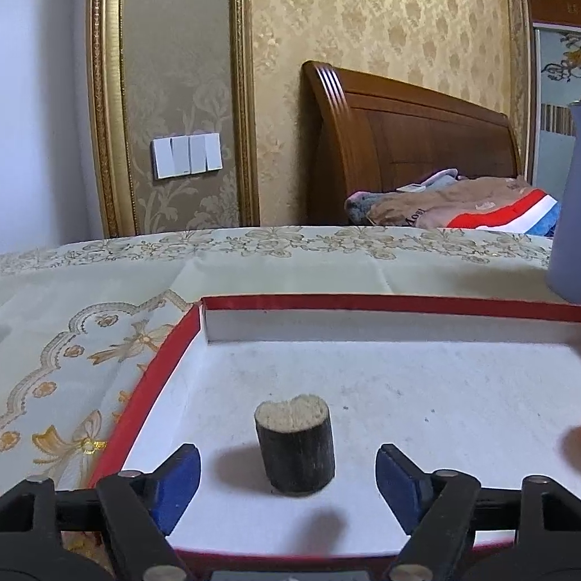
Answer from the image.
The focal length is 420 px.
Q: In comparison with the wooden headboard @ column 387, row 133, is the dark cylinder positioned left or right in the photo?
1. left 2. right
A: 1
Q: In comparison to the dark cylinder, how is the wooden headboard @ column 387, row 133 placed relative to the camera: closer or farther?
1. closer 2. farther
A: 2
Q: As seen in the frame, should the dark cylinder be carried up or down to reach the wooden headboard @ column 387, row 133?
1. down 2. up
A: 2
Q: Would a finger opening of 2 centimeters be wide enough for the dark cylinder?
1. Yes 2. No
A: 2
